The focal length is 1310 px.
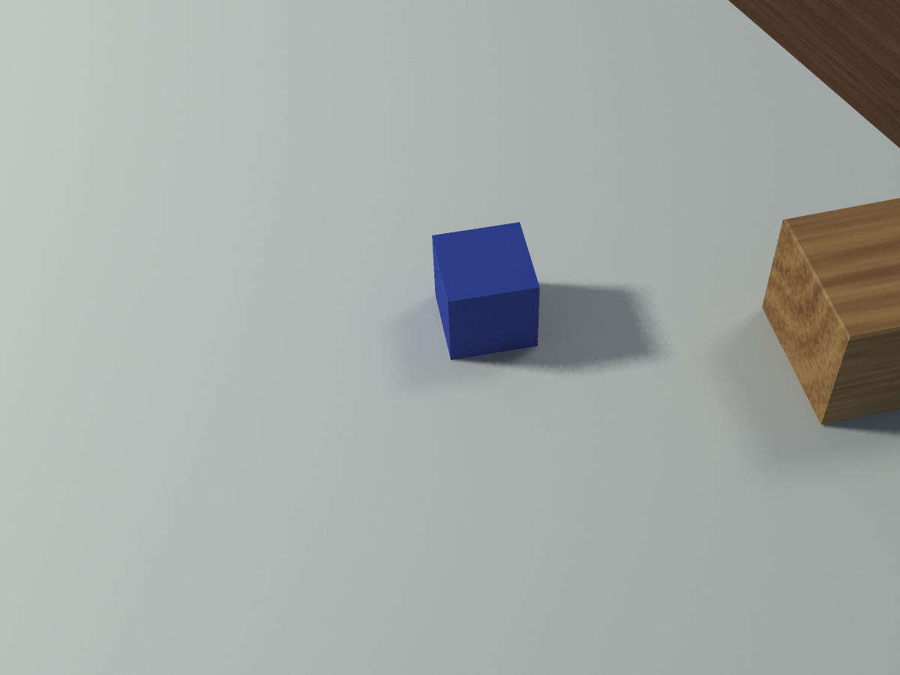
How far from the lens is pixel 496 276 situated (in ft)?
0.941

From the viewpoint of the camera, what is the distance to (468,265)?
28.9 centimetres

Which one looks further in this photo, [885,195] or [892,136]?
[892,136]

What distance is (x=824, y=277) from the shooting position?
27.1 centimetres

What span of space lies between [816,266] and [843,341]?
0.061 feet

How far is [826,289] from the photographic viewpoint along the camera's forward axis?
0.269 metres

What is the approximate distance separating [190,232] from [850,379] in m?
0.162

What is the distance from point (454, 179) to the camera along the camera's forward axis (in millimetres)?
336

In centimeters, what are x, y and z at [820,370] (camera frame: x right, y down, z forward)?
(7.9, 0.7, 27.8)

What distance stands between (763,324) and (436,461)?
8.4 cm

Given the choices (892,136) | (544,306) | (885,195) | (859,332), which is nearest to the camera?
(859,332)

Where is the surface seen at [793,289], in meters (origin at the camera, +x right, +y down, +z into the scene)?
(0.075, -0.010, 0.284)

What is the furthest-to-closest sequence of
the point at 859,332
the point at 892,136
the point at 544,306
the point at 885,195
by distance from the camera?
the point at 892,136, the point at 885,195, the point at 544,306, the point at 859,332

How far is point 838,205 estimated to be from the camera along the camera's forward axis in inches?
12.83

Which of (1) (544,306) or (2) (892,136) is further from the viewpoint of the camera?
(2) (892,136)

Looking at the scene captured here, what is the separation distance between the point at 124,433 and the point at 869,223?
0.168m

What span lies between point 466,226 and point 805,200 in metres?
0.085

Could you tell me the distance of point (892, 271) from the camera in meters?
0.271

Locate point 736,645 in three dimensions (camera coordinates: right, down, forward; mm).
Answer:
(55, 59, 252)

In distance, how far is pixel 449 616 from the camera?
0.844ft

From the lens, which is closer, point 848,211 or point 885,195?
point 848,211

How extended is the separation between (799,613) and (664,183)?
0.400ft

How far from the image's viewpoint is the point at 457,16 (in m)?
0.379
